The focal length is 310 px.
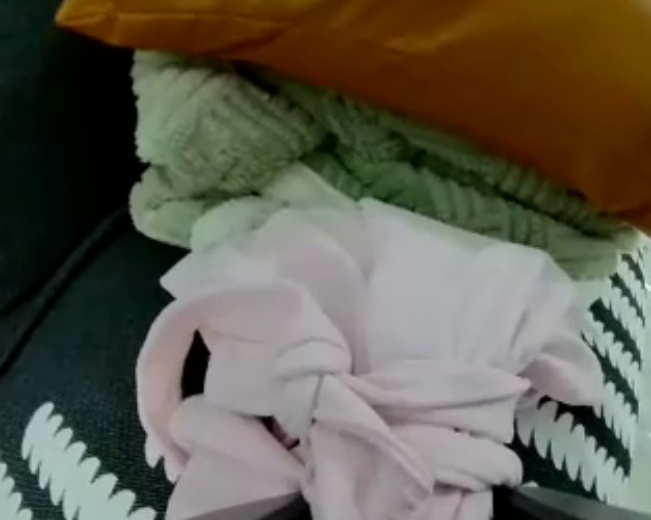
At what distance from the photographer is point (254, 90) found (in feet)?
0.686

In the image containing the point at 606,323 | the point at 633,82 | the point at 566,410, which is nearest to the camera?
the point at 633,82

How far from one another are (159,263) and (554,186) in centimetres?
30.4

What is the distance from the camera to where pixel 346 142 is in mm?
236

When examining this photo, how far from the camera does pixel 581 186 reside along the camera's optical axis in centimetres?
16.5

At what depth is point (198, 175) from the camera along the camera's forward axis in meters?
0.214

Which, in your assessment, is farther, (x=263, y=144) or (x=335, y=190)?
(x=335, y=190)

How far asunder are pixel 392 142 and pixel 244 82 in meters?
0.105

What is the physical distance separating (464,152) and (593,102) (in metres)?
0.088

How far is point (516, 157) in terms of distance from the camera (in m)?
0.176

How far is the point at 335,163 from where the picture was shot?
25.0 cm

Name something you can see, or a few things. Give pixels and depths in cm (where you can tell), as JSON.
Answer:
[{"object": "green knitted cloth", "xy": [263, 146], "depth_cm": 21.9}, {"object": "orange cushion", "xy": [448, 21]}, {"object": "pink cloth", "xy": [387, 375]}]

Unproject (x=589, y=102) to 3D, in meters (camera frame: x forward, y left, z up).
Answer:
(0.127, -0.128, 0.093)

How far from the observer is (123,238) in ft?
0.918

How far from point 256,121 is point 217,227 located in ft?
0.244

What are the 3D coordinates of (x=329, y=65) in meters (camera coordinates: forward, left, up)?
(0.166, 0.002, 0.104)

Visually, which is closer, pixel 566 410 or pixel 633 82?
pixel 633 82

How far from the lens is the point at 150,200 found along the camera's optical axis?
25.2 centimetres
